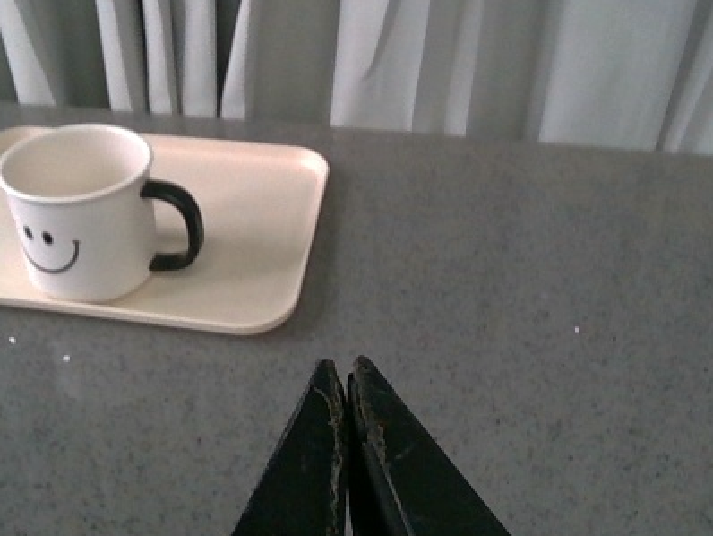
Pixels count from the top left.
The range from the camera to the surface at x=58, y=149 is 18.3 inches.
The range from the camera to the surface at x=83, y=420 is 15.0 inches.
Out of the surface at x=359, y=440 and the surface at x=74, y=237, the one further from the camera is the surface at x=74, y=237.
From the surface at x=171, y=8 to the surface at x=58, y=149 it is 8.7 inches.
distance from the surface at x=83, y=420 to the surface at x=439, y=54 is roughly 16.2 inches
